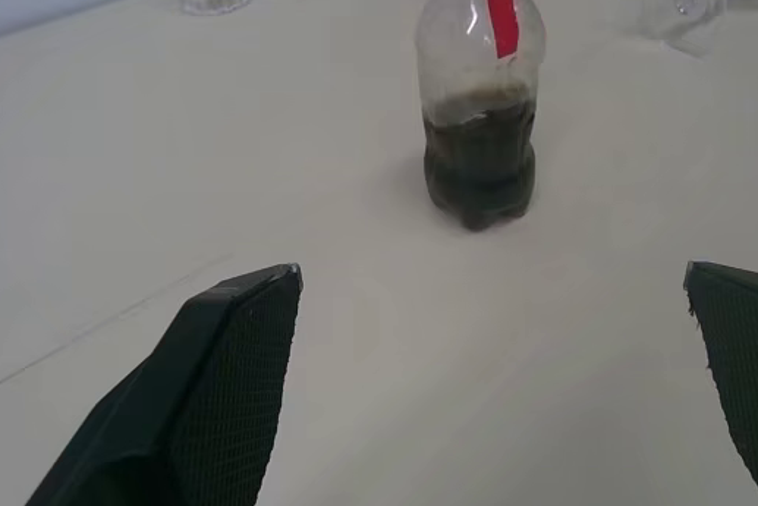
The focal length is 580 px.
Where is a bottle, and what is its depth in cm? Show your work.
Position in the image: (481, 30)
Opposite edges: (417, 52), (540, 62)
Apparent span = √((540 − 417)² + (62 − 52)²) = 123 px
Physical span ≈ 5.6 cm
Depth = focal length × physical span / apparent span = 580 × 5.6 / 123 = 26.4 cm
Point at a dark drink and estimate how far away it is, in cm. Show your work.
Position in the image: (478, 154)
Opposite edges: (425, 160), (533, 157)
Apparent span = √((533 − 425)² + (160 − 157)²) = 108 px
Physical span ≈ 5.6 cm
Depth = focal length × physical span / apparent span = 580 × 5.6 / 108 = 30.1 cm
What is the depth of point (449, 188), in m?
0.299
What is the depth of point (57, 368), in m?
0.259
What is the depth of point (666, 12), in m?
0.450
